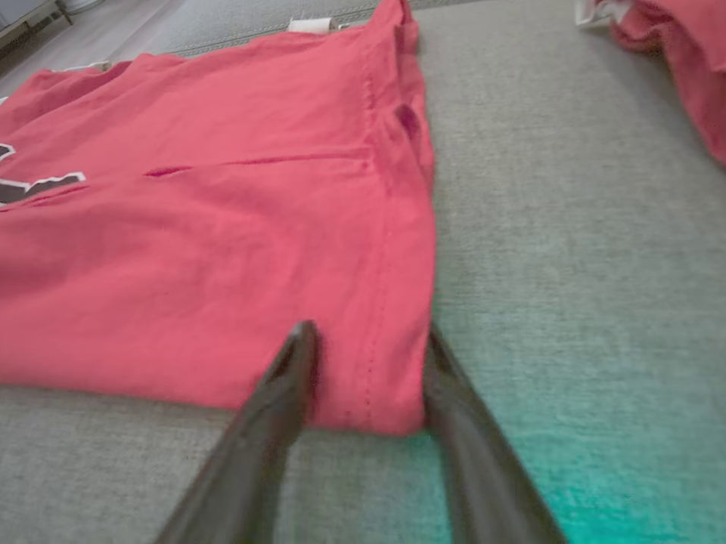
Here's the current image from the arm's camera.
Question: Say which is nearer to the lens: the surface at (472, 165) or the surface at (668, 486).
Answer: the surface at (668, 486)

Question: Tell me the distance between the camera and the surface at (484, 489). (in centimetres)
Answer: 5.9 cm

Question: Give me the range from the camera to the surface at (693, 66). (in centimetres)
Answer: 11.8 cm

Question: I need to know which is nearer the camera, the surface at (631, 48) or the surface at (716, 23).
Answer: the surface at (716, 23)

Question: Find the distance between the surface at (325, 240) and the camera. (in centimetres)
Answer: 12.3 cm

